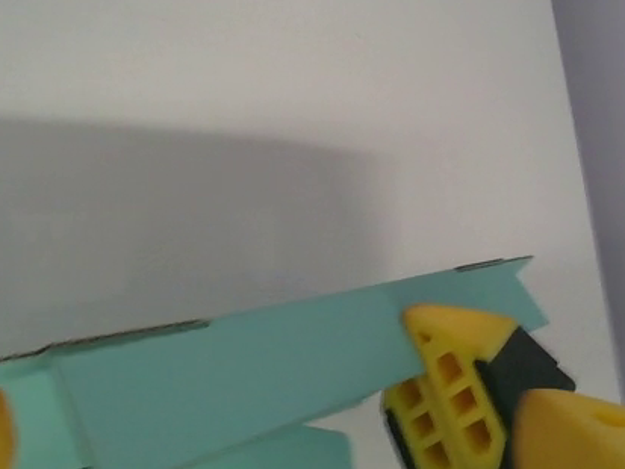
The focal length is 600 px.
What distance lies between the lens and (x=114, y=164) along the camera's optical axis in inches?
11.55

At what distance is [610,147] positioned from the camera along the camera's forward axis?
0.715 metres

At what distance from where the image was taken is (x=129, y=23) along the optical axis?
0.307 metres

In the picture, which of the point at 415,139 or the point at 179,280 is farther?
the point at 415,139

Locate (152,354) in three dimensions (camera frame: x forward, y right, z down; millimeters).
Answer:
(158, -43, 32)

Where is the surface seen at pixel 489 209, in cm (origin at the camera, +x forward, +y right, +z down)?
(53.6, 15.5, -2.3)

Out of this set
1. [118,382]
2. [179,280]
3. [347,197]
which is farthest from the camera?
[347,197]

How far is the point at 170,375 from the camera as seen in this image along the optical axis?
6.27 inches

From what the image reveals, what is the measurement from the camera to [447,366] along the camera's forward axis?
0.227 meters

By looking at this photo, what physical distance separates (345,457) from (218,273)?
5.75 inches

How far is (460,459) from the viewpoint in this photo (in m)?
0.220

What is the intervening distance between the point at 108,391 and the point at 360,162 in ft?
0.997

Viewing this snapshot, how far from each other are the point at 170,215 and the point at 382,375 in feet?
0.500

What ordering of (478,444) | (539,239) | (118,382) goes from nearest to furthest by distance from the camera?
1. (118,382)
2. (478,444)
3. (539,239)

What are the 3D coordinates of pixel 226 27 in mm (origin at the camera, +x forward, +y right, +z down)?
(353, -53, -126)

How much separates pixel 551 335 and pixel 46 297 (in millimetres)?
479

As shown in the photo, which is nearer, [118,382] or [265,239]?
[118,382]

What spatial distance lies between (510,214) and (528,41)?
0.208 metres

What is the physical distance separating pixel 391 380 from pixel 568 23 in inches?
26.69

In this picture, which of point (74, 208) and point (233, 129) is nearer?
point (74, 208)

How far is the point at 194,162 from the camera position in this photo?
32.7cm

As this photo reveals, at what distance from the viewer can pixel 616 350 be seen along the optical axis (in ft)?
2.380

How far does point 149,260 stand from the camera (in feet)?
0.988
